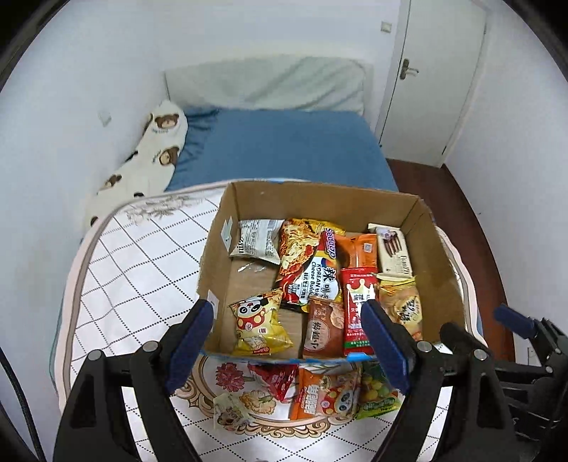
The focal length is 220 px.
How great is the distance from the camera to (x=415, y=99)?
1.258 m

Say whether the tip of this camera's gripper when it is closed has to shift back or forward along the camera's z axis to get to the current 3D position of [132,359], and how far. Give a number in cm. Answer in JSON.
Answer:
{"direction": "back", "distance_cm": 7.1}

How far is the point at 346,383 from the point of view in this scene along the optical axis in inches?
9.42

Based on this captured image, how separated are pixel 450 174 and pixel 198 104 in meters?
2.391

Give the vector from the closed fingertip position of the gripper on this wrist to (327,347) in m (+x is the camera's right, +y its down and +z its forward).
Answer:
(0.058, 0.112, 0.139)

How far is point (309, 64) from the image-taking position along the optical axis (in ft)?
3.660

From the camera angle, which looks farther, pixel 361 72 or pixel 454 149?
pixel 454 149

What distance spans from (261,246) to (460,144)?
2.205 m

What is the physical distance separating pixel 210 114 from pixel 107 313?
1494 mm

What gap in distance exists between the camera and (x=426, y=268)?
0.304 m

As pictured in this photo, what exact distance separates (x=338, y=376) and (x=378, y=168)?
3.517ft

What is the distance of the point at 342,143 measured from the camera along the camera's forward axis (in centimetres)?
115.7

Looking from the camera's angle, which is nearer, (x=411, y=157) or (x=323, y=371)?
(x=323, y=371)

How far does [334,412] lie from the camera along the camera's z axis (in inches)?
8.67

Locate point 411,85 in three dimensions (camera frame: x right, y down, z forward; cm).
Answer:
(98.9, -120.4, 116.0)

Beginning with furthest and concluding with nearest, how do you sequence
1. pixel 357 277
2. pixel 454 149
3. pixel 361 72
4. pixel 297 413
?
pixel 454 149 → pixel 361 72 → pixel 357 277 → pixel 297 413

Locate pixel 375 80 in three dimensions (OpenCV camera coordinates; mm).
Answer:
(670, -1186, 1197)

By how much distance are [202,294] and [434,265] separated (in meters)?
0.336

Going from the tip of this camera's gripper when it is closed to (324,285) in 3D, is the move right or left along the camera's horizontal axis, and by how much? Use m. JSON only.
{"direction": "right", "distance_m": 0.058}

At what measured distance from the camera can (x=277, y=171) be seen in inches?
39.99

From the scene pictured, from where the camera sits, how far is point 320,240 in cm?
35.2

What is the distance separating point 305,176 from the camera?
3.289 ft

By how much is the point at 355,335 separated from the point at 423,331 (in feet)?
0.392

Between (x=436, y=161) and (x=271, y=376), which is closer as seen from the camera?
(x=271, y=376)

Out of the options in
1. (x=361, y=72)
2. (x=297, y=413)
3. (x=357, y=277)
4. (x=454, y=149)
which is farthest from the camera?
(x=454, y=149)

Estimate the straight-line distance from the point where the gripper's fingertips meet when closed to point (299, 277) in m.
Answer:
0.182

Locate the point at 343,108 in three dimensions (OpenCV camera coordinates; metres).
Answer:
(0.434, -0.975, 1.374)
